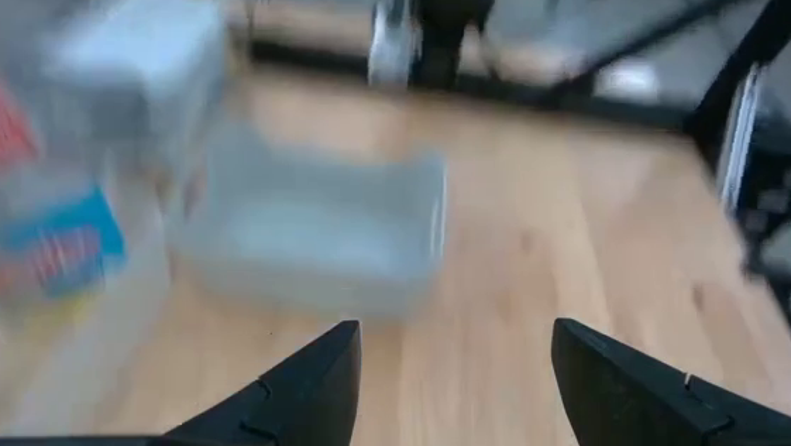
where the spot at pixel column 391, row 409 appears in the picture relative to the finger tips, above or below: below
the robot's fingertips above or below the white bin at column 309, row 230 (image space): below
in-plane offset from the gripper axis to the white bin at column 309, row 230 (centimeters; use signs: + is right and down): [-10.4, 6.7]
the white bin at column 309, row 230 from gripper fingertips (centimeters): 32.7
